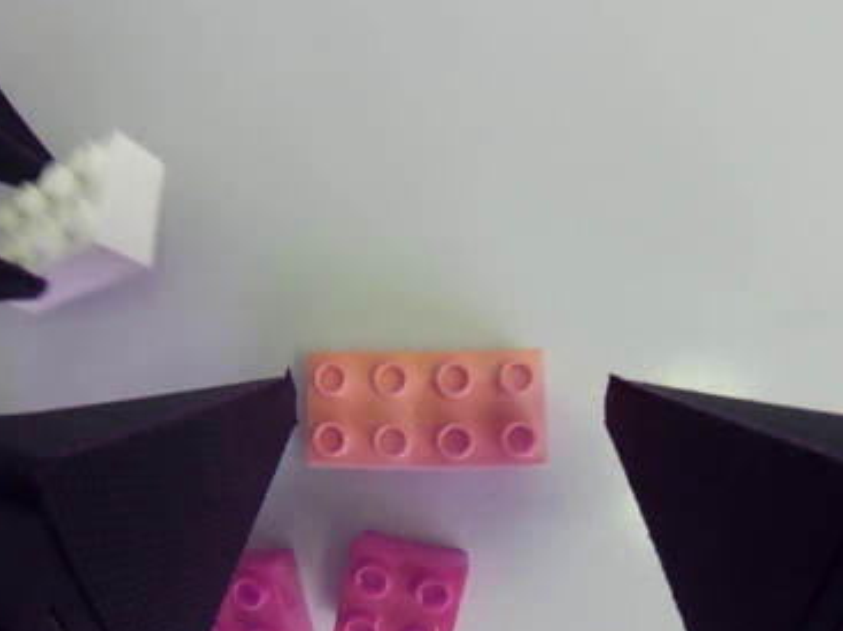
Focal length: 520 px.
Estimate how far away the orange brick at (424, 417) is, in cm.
13.8
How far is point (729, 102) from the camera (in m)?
0.181
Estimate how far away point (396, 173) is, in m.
0.171
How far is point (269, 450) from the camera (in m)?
0.099
